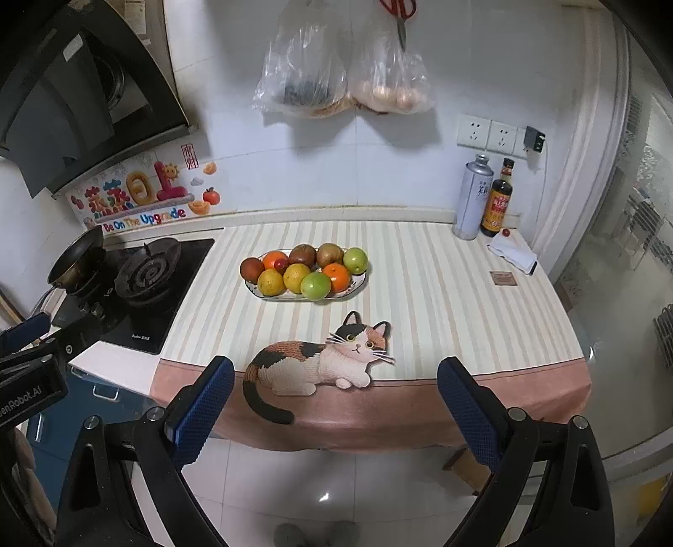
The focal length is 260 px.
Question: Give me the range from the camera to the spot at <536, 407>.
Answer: 363 millimetres

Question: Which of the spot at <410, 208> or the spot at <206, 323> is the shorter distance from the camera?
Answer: The spot at <206, 323>

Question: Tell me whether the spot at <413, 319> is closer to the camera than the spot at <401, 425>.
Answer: No

